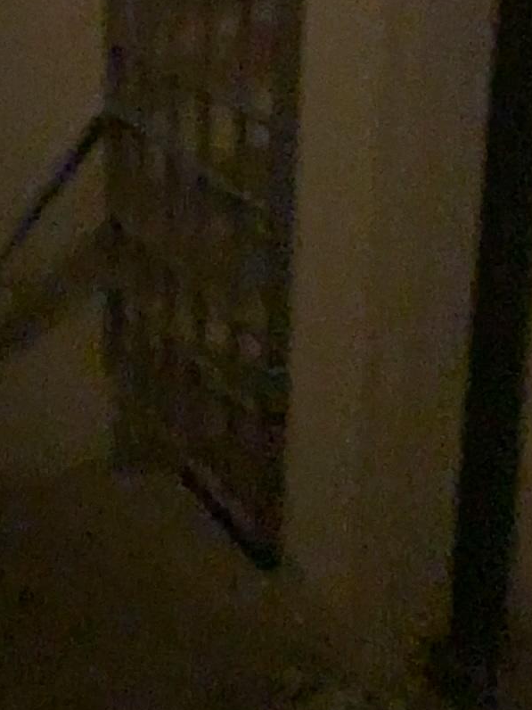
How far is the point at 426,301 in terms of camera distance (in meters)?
1.98

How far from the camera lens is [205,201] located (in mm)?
2780

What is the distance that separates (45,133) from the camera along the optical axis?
4152 mm

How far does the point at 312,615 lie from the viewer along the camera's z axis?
7.66ft

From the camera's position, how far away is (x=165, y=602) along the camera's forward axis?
2.44 metres

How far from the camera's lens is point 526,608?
235 centimetres

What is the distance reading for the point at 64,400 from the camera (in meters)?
4.30

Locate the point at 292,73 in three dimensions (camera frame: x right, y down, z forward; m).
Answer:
(0.04, -0.45, 2.26)

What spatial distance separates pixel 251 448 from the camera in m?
2.64

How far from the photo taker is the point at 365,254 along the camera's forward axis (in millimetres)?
2098
